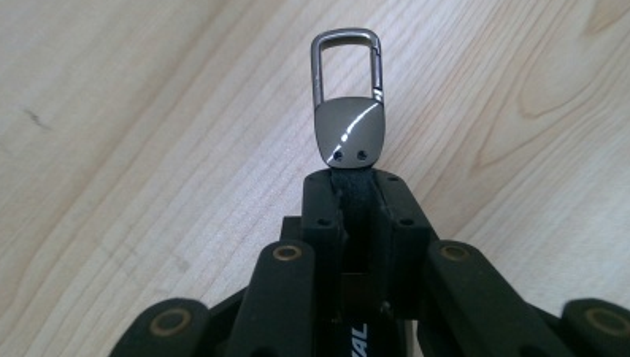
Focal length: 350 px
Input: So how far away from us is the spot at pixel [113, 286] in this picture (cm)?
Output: 15.7 cm
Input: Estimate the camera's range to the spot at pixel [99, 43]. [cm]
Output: 16.1 cm
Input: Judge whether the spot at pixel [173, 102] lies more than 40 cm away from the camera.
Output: no
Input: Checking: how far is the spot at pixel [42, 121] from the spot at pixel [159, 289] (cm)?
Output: 9.8 cm
